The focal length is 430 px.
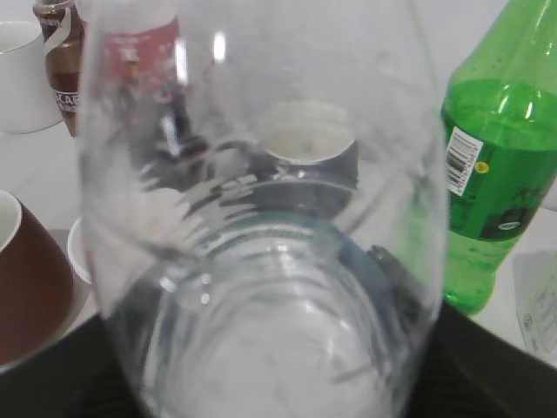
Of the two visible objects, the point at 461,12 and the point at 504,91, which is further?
the point at 461,12

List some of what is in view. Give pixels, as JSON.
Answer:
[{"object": "cestbon", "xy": [262, 245]}]

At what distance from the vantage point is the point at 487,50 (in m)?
0.185

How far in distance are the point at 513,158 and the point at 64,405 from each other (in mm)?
188

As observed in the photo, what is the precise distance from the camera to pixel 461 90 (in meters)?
0.195

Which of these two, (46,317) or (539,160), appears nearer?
(539,160)

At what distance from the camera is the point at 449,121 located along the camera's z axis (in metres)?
0.202

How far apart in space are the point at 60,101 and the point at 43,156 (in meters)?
0.062

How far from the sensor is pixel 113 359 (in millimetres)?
70

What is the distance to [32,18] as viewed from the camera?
493 mm

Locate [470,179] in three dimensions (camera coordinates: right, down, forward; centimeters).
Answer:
(8.9, -0.6, 20.1)

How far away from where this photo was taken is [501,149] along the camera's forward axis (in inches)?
7.33

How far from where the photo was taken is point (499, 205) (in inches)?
8.00

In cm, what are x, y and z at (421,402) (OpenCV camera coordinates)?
(2.3, 3.5, 7.1)

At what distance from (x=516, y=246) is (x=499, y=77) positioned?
0.196 meters

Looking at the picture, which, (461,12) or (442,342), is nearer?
(442,342)

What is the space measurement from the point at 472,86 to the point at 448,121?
19 mm

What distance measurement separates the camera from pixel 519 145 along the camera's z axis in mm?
183
